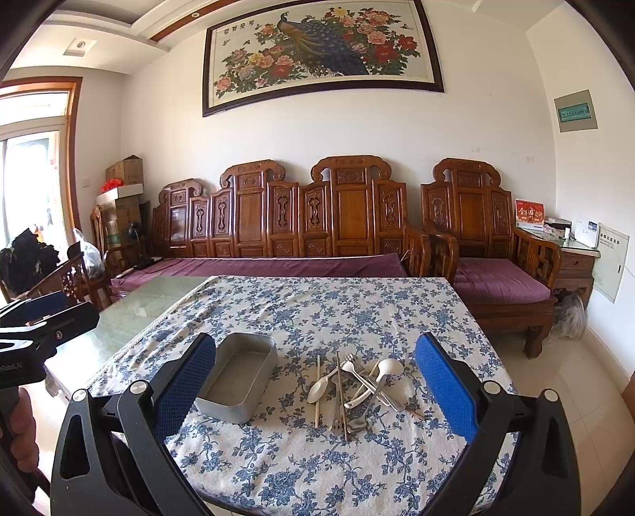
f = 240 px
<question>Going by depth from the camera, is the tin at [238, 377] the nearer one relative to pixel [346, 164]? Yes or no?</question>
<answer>yes</answer>
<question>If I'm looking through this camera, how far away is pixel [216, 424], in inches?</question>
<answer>13.6 in</answer>
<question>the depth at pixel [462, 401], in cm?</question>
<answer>6.5 cm</answer>
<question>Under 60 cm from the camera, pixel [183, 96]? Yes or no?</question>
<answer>no</answer>
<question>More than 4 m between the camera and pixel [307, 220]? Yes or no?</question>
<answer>no</answer>
